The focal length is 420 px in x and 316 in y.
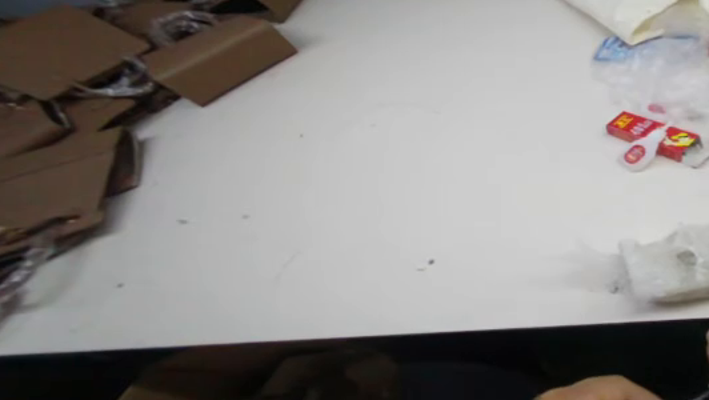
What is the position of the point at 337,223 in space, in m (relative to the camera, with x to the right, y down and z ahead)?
(-0.014, 0.038, 0.606)

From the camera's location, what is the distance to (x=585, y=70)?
1.672ft

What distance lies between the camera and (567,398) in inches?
9.81

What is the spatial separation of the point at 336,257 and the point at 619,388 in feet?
1.224

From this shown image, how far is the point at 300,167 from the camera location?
2.369 ft

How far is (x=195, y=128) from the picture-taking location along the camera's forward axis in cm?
96.5

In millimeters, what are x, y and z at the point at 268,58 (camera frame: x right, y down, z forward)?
(-159, -383, 967)

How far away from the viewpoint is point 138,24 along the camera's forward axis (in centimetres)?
128.7

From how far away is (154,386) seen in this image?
85.5cm

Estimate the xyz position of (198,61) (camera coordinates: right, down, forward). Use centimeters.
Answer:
(-26.3, -34.6, 94.2)

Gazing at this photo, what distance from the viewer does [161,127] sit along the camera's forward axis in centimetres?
103.1

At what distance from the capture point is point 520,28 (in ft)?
2.146

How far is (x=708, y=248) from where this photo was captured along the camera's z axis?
265mm
